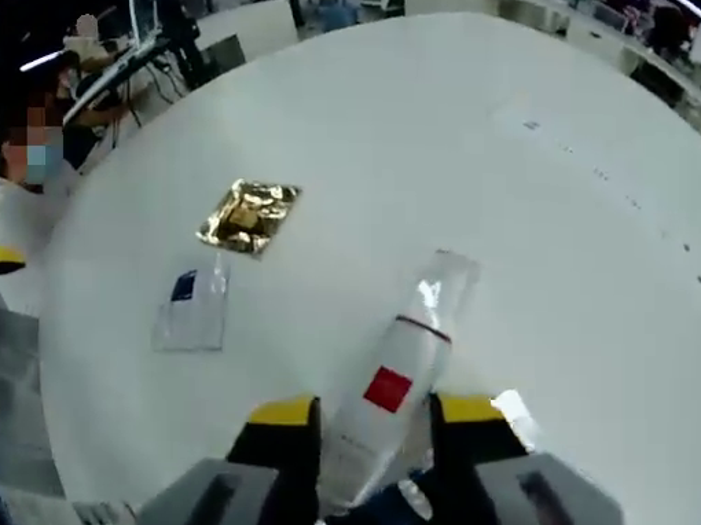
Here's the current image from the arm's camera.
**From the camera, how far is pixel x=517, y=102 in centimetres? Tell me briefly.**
Approximately 23.9 cm.

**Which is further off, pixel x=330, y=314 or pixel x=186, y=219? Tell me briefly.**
Probably pixel x=186, y=219.

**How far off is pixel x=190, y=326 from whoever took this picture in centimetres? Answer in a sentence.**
I'd estimate 16.1 cm.

